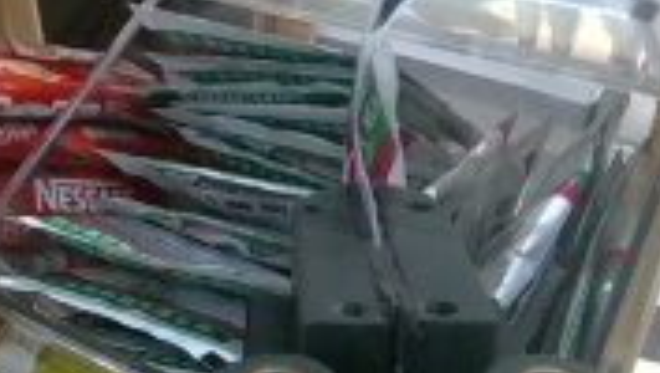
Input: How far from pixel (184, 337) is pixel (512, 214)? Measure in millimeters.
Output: 71 mm
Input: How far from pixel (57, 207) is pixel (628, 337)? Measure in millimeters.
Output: 131 mm
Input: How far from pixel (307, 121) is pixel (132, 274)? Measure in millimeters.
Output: 54 mm
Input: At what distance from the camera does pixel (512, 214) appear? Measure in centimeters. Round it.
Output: 17 cm
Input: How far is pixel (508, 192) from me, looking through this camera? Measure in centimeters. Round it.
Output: 17 cm
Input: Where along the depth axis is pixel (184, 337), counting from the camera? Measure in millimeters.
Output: 158 mm
